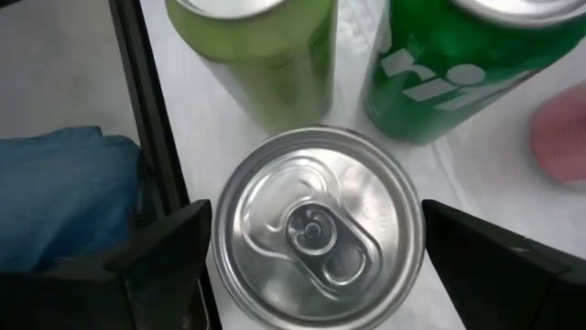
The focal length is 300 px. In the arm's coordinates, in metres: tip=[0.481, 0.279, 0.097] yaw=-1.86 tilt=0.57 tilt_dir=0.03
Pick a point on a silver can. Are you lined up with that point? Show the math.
Silver can: pixel (318, 235)
Spot straight below the gripper: (320, 216)
Offset right in the picture: about 0.002 m
Offset up in the picture: about -0.006 m
Picture right, in the arm's axes = (cos(yaw), sin(yaw)) = (cos(-1.86), sin(-1.86)) = (-0.285, -0.958)
Picture up, in the arm's axes = (-sin(yaw), cos(yaw)) = (0.958, -0.285)
Move = offset right * picture right + offset up * picture up = 0.002 * (-0.285, -0.958) + (-0.006) * (0.958, -0.285) = (-0.006, 0.000) m
Target = tip + move = (0.481, 0.279) + (-0.006, 0.000) = (0.475, 0.279) m
Length of the move = sqrt((-0.006)^2 + 0.000^2) = 0.006 m
Lined up (within 0.02 m)? 0.006 < 0.02, so yes
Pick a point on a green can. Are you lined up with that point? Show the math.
Green can: pixel (471, 46)
Spot straight below the gripper: (320, 216)
Offset right in the picture: about 0.049 m
Offset up in the picture: about 0.050 m
Picture right, in the arm's axes = (cos(yaw), sin(yaw)) = (cos(-1.86), sin(-1.86)) = (-0.285, -0.958)
Picture up, in the arm's axes = (-sin(yaw), cos(yaw)) = (0.958, -0.285)
Move = offset right * picture right + offset up * picture up = 0.049 * (-0.285, -0.958) + 0.050 * (0.958, -0.285) = (0.034, -0.061) m
Target = tip + move = (0.481, 0.279) + (0.034, -0.061) = (0.515, 0.218) m
Length of the move = sqrt(0.034^2 + (-0.061)^2) = 0.070 m
Lined up (within 0.02 m)? 0.070 >= 0.02, so no
